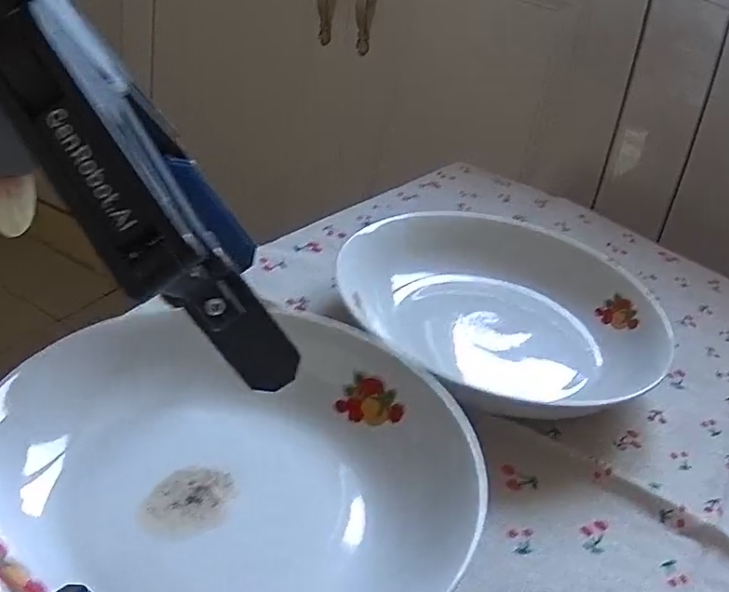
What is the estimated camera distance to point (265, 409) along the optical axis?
28.3 cm

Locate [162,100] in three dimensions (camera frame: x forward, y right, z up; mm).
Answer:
(1120, -334, 342)

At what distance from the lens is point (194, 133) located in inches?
43.76

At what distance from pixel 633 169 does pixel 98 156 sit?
2.332 ft

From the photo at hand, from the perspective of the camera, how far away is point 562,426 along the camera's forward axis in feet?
1.04

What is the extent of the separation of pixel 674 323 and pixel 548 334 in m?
0.10

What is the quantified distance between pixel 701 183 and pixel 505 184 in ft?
0.96

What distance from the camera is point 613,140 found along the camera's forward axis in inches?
29.55

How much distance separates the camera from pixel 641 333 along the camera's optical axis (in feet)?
1.18

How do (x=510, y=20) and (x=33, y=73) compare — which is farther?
(x=510, y=20)

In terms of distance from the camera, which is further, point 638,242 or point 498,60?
point 498,60

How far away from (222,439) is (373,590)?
3.63 inches

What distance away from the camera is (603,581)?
23.9 centimetres

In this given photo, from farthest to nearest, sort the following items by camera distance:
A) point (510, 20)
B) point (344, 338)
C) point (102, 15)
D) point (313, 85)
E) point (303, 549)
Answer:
point (102, 15)
point (313, 85)
point (510, 20)
point (344, 338)
point (303, 549)

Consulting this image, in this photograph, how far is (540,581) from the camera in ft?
0.78

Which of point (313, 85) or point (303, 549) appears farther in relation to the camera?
point (313, 85)

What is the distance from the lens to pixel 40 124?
0.15 meters

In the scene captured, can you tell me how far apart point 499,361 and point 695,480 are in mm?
118

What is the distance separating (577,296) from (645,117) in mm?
418

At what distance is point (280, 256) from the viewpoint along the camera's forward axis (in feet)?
1.38

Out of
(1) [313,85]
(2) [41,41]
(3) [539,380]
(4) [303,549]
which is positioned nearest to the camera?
(2) [41,41]

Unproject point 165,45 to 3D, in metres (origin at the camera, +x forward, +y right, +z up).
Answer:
(1.066, -0.316, 0.426)

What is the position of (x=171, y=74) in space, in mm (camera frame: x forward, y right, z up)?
(1086, -309, 377)
